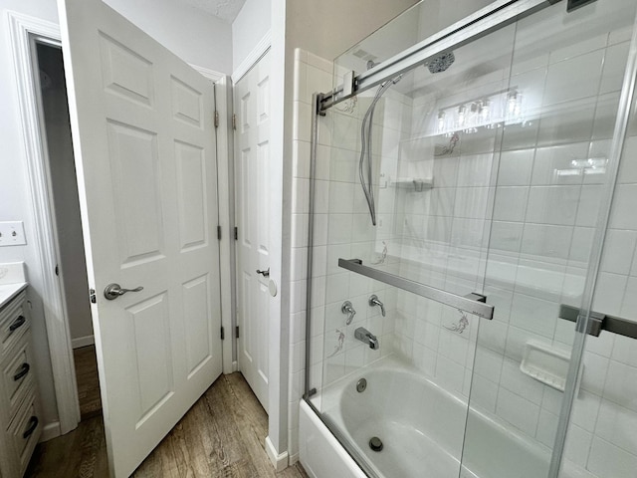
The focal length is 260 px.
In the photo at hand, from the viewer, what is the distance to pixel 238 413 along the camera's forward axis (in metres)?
1.55

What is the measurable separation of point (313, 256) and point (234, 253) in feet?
2.70

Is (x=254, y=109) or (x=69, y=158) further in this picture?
(x=69, y=158)

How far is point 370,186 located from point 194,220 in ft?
3.30

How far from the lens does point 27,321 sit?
1209 mm

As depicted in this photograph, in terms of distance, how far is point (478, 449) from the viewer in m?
1.01

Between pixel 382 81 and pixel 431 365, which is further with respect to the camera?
pixel 431 365

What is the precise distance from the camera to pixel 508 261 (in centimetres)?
111

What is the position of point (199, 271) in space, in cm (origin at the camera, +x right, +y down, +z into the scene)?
(-71, 19, 157)

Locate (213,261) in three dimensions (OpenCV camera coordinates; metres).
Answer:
(-0.68, 0.15, 1.70)

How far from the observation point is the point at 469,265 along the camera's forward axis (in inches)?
50.8

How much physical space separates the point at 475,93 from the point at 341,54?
649mm

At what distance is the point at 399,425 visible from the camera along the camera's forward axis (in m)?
1.41

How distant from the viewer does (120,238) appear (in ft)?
3.56

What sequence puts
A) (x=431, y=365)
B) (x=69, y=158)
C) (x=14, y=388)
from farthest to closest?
1. (x=69, y=158)
2. (x=431, y=365)
3. (x=14, y=388)

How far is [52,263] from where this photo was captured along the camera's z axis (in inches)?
49.5

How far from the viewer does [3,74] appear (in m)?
1.10

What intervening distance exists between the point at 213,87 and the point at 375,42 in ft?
3.30

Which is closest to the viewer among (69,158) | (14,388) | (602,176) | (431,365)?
(602,176)

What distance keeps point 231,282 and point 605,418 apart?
186 cm

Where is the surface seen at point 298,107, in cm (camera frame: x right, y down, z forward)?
(-8, -53, 104)

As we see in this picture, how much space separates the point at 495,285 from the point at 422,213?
1.68 feet

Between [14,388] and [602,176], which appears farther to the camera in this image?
[14,388]
